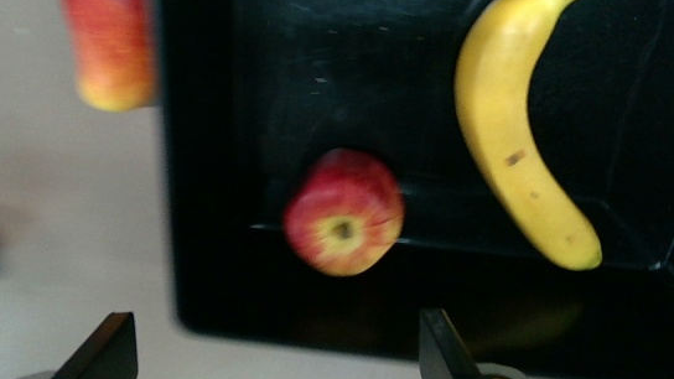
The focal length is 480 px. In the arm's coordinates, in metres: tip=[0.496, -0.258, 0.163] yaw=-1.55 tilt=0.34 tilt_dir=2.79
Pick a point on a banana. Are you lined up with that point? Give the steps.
Banana: at (507, 40)
Going straight down, the gripper lands at: (320, 157)
Gap right in the picture ≈ 0.099 m
Gap up in the picture ≈ 0.069 m
Picture right, in the arm's axes = (cos(yaw), sin(yaw)) = (cos(-1.55), sin(-1.55)) = (0.021, -1.000)
Picture up, in the arm's axes = (-sin(yaw), cos(yaw)) = (1.000, 0.021)
Move = gap right × picture right + gap up × picture up = 0.099 × (0.021, -1.000) + 0.069 × (1.000, 0.021) = (0.071, -0.098) m
New position = tip + move = (0.496, -0.258) + (0.071, -0.098) = (0.567, -0.356) m
Distance to move = √(0.071² + (-0.098)²) = 0.121 m
Lined up (within 0.02 m)? 0.121 ≥ 0.02, so no
